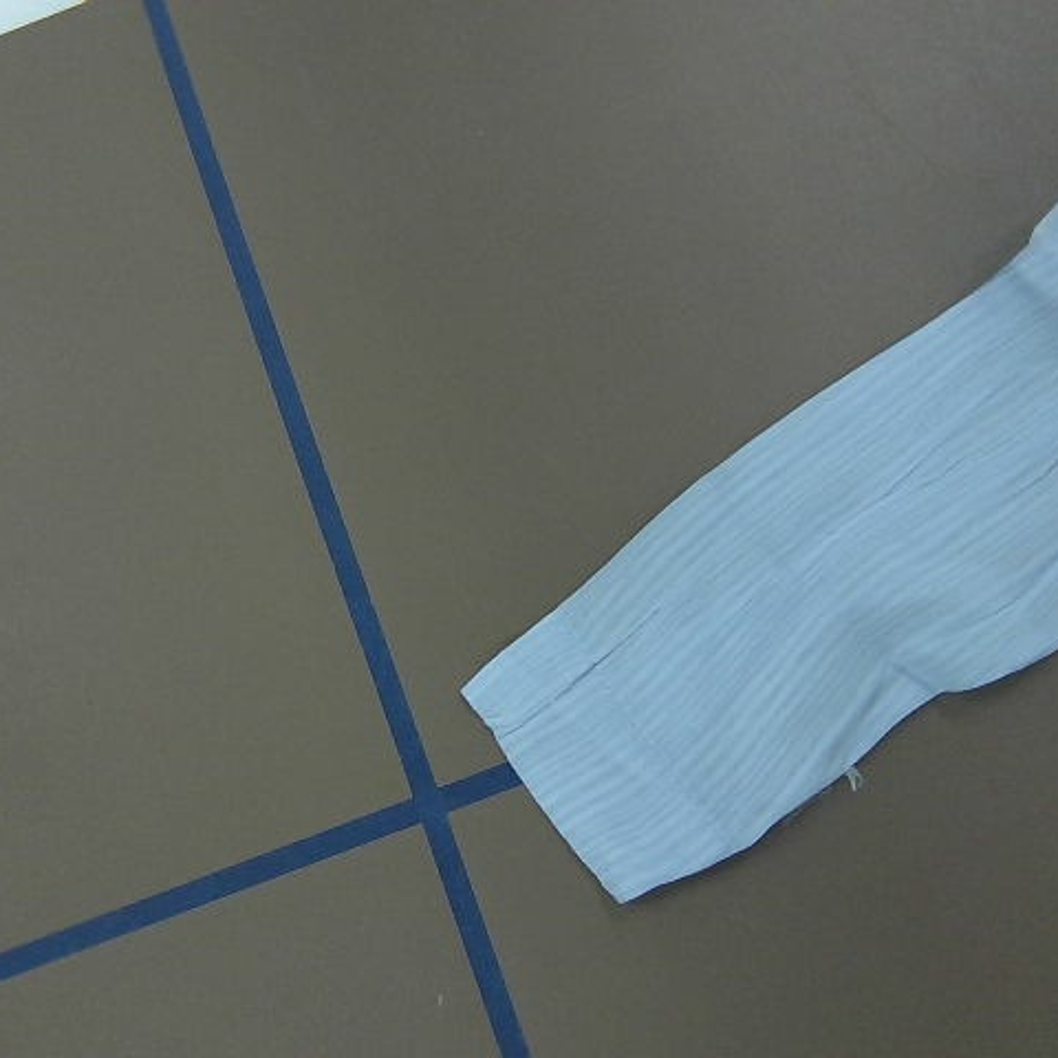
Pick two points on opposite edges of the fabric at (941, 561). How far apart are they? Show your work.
Actual span ≈ 12.8 cm
Edges: (812, 399), (1024, 664)
Span in the image = √((1024 − 812)² + (664 − 399)²) = 339 px
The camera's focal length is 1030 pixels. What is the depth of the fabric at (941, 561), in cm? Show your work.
Distance from the camera = focal length × actual span / span in the image = 1030 × 12.8 / 339 = 38.9 cm
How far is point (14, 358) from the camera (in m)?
0.444
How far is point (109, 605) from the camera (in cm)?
41.9
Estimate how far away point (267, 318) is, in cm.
43.8
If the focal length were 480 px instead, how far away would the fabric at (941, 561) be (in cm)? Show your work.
Distance from the camera = focal length × actual span / span in the image = 480 × 12.8 / 339 = 18.1 cm
